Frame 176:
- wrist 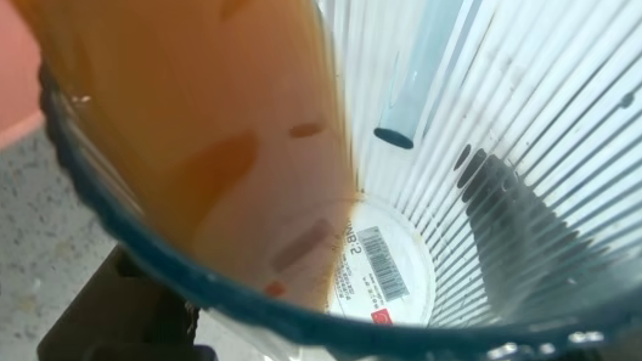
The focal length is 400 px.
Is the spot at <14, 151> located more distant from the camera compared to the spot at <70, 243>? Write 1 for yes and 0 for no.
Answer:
0
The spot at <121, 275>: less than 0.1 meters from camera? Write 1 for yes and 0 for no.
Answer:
1
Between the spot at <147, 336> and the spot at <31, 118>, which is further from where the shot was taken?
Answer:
The spot at <31, 118>
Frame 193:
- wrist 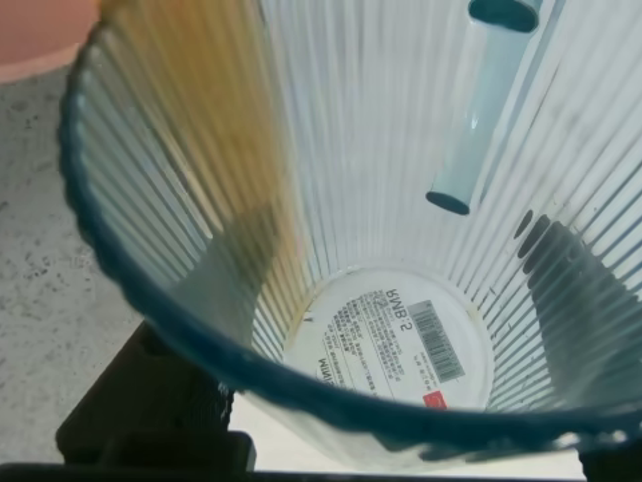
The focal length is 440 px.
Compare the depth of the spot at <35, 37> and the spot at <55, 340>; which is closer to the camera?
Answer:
The spot at <35, 37>
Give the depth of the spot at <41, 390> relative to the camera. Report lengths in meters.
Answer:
0.244 meters
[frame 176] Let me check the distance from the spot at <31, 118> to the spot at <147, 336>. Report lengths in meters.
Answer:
0.127 meters
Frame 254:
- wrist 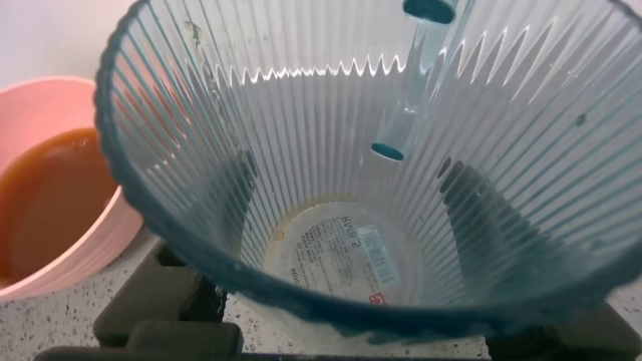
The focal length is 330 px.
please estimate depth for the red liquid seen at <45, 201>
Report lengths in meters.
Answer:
0.237 meters
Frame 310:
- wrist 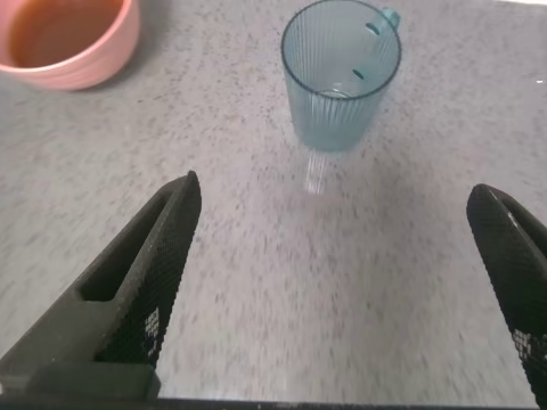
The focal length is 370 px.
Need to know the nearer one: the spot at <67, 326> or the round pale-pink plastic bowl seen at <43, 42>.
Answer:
The spot at <67, 326>
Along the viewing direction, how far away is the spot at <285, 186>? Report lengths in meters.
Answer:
0.343 meters
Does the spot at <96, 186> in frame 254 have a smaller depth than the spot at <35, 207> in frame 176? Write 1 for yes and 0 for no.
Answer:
0
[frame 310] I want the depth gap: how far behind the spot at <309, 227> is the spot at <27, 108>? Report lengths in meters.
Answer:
0.051 meters
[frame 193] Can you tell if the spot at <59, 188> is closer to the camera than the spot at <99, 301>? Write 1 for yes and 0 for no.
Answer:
1
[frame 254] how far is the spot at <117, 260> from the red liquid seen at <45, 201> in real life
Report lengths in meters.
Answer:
0.070 meters
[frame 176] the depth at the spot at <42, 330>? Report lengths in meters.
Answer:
0.170 meters
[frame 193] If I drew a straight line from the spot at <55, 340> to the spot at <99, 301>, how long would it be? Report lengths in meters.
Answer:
0.031 meters
